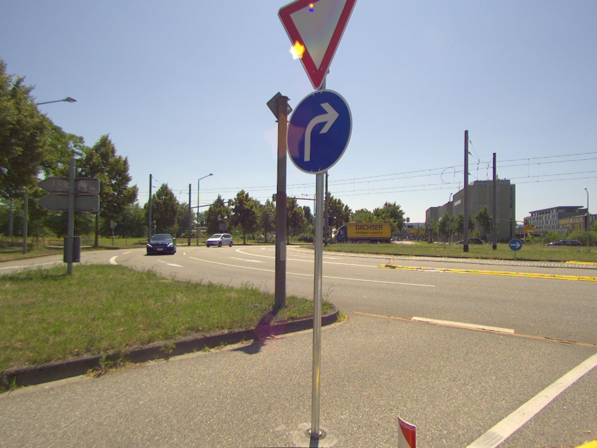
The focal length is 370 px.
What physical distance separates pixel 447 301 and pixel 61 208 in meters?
11.1

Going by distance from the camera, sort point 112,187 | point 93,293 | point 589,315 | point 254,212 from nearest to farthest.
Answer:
point 589,315 < point 93,293 < point 112,187 < point 254,212

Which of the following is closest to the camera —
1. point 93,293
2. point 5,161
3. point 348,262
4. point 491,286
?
point 93,293

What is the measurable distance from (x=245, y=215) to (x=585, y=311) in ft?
194

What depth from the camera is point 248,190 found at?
65.8 meters

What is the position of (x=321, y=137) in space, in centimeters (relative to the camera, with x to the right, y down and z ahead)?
(17, -62, 274)

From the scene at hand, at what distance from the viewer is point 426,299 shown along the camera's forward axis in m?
8.06

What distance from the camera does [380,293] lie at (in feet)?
29.3

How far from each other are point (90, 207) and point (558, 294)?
12920 mm

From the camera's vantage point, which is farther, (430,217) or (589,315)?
(430,217)

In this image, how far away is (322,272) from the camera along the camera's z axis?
524 inches

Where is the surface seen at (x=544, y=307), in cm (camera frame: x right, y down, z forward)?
(487, 160, 737)

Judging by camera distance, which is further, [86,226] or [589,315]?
[86,226]

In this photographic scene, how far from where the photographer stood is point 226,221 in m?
60.0

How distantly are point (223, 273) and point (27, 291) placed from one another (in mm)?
6254

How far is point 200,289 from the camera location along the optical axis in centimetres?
817

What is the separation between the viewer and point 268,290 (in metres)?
8.28

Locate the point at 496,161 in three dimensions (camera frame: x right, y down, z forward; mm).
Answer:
(18329, -5577, 34467)

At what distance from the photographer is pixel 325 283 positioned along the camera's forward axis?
34.4 ft

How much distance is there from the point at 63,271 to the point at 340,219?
6738 cm

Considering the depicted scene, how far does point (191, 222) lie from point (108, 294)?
47.2 m

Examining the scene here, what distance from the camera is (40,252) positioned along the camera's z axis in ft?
76.4

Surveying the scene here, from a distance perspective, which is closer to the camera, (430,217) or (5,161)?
(5,161)
